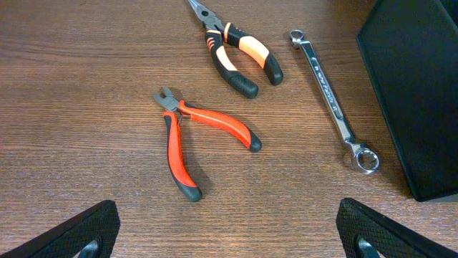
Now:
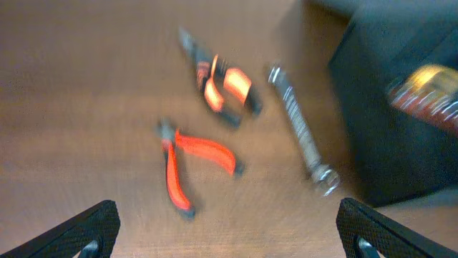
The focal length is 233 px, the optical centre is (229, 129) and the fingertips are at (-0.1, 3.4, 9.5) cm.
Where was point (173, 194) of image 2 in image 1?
[176, 176]
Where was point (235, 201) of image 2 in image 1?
[251, 184]
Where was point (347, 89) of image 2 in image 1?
[384, 62]
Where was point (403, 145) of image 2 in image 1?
out of view
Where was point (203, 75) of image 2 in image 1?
[214, 44]
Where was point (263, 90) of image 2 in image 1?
[284, 59]
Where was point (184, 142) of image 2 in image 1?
[191, 116]
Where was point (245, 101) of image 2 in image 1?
[262, 71]
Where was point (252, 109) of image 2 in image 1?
[270, 79]
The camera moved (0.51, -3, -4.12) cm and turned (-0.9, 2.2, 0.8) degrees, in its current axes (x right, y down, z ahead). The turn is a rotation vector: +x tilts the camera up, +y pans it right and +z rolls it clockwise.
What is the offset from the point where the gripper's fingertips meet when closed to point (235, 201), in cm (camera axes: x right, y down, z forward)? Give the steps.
Match in image 1: (251, 184)
Lens distortion: small
With the camera's turn undone = (251, 184) rotated by (0.9, -2.2, -0.8) degrees = (243, 180)
Shift in y = 180 − 201 = -21 px
Pixels from centre = 180 − 129 = 51 px
Depth = (focal length × move down − pixels from centre × move ahead) / shift = (233 × (-3) − 51 × (-4.12)) / (-21) = (-699 − (-210.12)) / (-21) = -488.88 / (-21) = 23.3 cm
Right of the camera = (x − centre x) × depth / focal length = (235 − 229) × 23.3 / 233 = 0.6 cm
Down from the camera = (y − centre y) × depth / focal length = (201 − 129) × 23.3 / 233 = 7.2 cm
From the fingertips = (right, down, depth) − fingertips = (0.6, 7.2, 23.3) − (-0.1, 3.4, 9.5) = (0.7, 3.8, 13.8) cm
Between the fingers? no
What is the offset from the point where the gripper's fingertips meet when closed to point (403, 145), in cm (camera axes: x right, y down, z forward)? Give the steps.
Match in image 1: out of view, so can't triangulate
Depth ≈ 18.4 cm
Right of the camera ≈ 13.9 cm
Down from the camera ≈ 1.3 cm
From the fingertips = (right, down, depth) − fingertips = (13.9, 1.3, 18.4) − (-0.1, 3.4, 9.5) = (14.0, -2.1, 8.9) cm
Between the fingers? no
